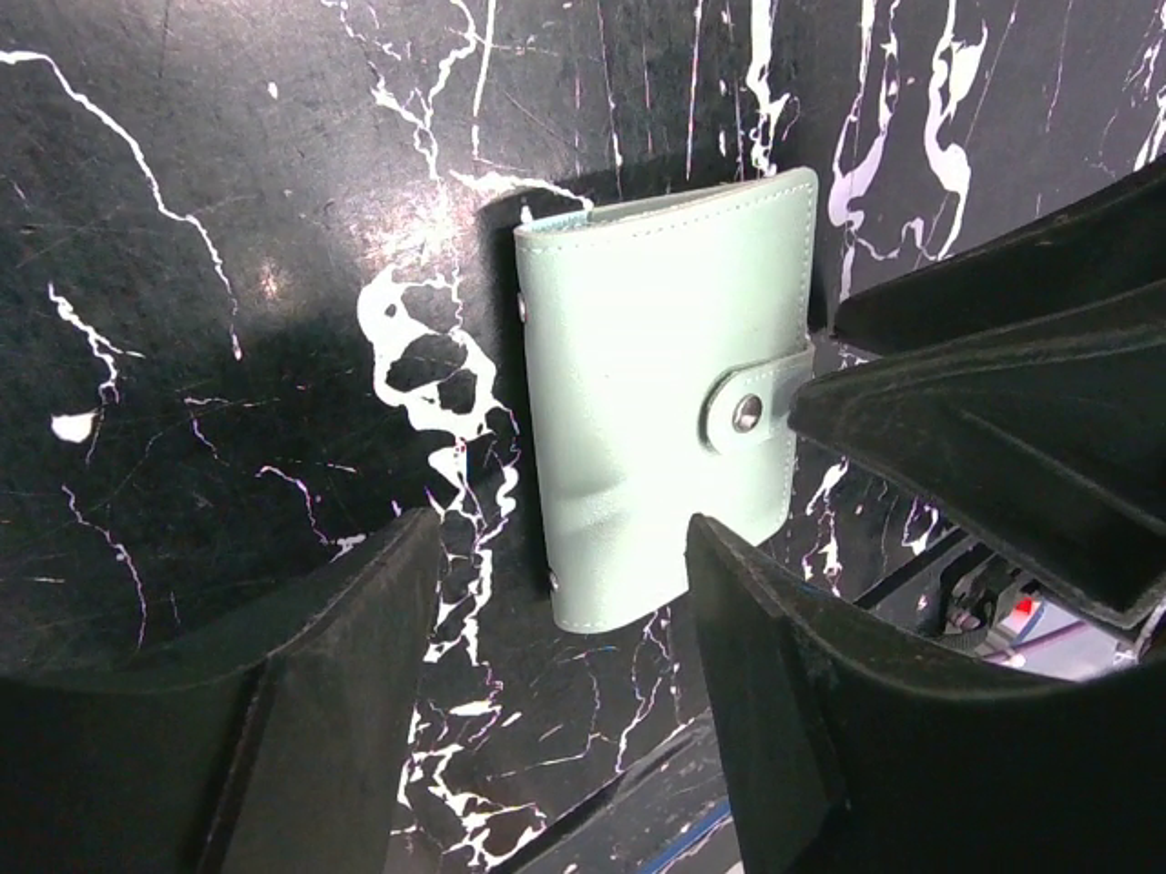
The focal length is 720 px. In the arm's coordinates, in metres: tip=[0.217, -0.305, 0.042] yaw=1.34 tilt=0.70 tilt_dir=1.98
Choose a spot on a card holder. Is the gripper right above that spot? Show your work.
Card holder: pixel (660, 390)
Where the gripper would land: (497, 475)
Error right in the image ≈ 0.031 m
Error up in the image ≈ 0.023 m
Image right, in the arm's axes = (cos(yaw), sin(yaw)) = (cos(1.34), sin(1.34)) = (0.229, 0.973)
Image up, in the arm's axes = (-sin(yaw), cos(yaw)) = (-0.973, 0.229)
Move = error right * image right + error up * image up = 0.031 * (0.229, 0.973) + 0.023 * (-0.973, 0.229) = (-0.015, 0.035) m
New position = tip + move = (0.217, -0.305) + (-0.015, 0.035) = (0.202, -0.270) m
Distance to move = sqrt((-0.015)^2 + 0.035^2) = 0.038 m
Lined up (within 0.02 m)? 0.038 >= 0.02, so no
